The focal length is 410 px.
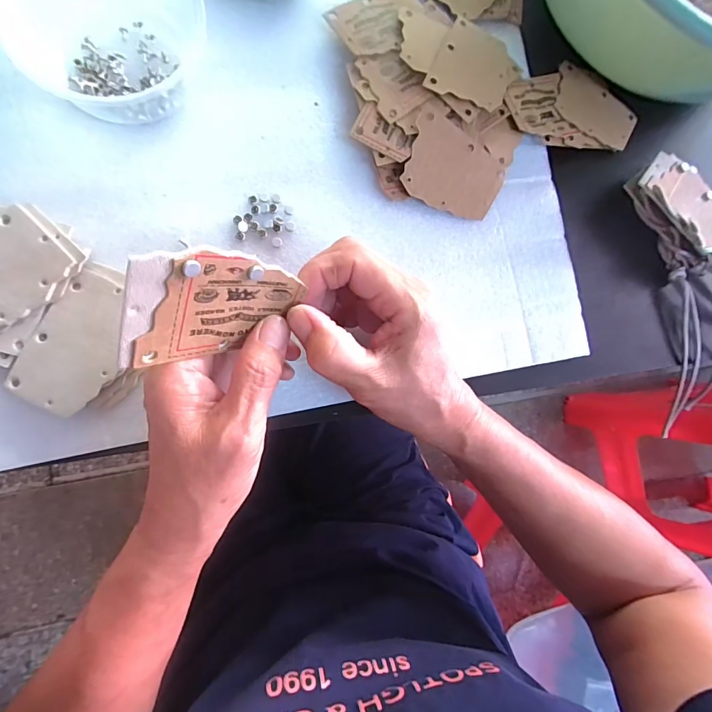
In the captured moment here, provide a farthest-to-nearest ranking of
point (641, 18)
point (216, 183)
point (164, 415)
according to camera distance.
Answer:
point (641, 18) > point (216, 183) > point (164, 415)

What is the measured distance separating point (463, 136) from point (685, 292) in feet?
0.71

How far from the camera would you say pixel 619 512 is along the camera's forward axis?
27.7cm

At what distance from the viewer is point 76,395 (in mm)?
244

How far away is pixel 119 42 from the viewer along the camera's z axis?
0.905 ft

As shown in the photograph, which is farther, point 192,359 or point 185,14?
point 185,14

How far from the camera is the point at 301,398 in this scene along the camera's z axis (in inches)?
10.84

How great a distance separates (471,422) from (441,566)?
0.21 metres

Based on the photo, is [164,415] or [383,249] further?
[383,249]

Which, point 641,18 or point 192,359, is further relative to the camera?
point 641,18

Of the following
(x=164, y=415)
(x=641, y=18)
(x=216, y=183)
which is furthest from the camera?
(x=641, y=18)

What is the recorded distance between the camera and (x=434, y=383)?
220 millimetres

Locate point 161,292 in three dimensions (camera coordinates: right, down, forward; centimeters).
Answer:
(-7.7, -2.5, 16.1)

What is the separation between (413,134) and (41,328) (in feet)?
0.89

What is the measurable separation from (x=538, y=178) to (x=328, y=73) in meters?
0.18

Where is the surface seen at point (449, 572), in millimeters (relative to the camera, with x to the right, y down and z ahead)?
(88, 203, 382)

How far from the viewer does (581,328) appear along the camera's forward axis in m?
0.31

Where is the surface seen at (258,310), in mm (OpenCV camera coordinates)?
(-48, -23, 201)

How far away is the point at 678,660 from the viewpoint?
22.8 cm

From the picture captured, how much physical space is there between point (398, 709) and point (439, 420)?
0.478 feet

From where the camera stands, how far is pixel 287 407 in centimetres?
27.4

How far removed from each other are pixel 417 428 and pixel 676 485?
1.32 metres

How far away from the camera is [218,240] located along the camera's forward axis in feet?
0.90
